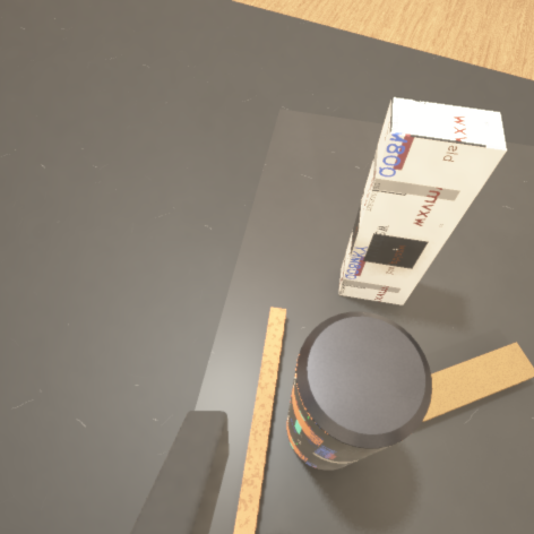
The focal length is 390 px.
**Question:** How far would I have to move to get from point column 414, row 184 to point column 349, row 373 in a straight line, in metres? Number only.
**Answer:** 0.11

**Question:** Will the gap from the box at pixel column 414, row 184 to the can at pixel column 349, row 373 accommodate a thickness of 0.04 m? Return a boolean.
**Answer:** True

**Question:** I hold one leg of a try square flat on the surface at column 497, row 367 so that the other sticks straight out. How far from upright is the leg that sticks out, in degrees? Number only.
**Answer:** 0

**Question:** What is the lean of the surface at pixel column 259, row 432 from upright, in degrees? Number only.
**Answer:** 90

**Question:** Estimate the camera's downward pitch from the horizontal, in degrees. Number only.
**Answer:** 59

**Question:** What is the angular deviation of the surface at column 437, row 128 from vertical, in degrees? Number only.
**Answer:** 90

